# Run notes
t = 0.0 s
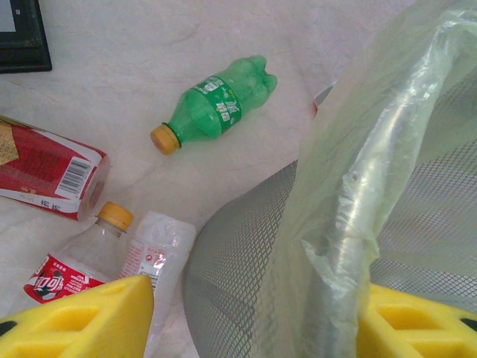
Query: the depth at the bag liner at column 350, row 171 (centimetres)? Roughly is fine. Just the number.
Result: 7
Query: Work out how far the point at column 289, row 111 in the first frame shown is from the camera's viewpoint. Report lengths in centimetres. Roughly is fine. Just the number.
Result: 41
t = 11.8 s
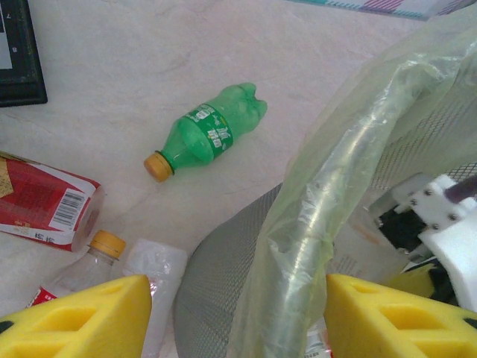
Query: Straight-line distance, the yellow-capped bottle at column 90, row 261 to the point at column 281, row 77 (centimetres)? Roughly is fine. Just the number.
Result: 36
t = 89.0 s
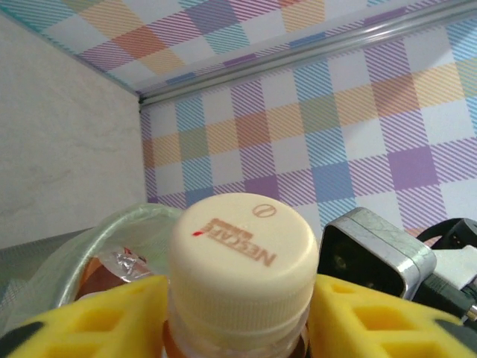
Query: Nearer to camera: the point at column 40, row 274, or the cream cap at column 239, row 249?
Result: cream cap at column 239, row 249
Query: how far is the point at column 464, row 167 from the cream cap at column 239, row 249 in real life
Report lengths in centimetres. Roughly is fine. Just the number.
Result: 76
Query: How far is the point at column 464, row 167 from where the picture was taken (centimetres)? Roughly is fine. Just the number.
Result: 63
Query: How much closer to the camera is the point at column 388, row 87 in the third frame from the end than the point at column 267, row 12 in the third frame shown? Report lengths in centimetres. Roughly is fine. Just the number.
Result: 53
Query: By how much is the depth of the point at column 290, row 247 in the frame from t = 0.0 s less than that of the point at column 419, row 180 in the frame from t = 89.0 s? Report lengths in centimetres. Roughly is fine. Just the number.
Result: 58
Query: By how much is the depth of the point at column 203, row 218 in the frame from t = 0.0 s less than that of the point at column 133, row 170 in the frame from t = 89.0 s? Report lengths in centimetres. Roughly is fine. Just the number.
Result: 41
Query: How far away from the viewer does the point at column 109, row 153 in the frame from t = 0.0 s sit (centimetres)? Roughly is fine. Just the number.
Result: 32
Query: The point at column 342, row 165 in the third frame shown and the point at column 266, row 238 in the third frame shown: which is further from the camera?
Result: point at column 342, row 165 in the third frame shown
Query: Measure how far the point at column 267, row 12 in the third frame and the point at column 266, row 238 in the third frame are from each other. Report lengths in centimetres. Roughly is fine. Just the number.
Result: 66
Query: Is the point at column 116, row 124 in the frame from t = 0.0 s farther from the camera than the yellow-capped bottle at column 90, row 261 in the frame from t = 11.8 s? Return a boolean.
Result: True
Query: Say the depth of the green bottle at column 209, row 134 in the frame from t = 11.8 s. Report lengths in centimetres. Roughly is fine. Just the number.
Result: 31
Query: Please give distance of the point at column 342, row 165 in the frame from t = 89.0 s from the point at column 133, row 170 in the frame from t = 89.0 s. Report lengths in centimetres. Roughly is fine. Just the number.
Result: 52
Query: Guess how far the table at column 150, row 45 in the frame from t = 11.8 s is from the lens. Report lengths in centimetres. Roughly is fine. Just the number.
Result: 39
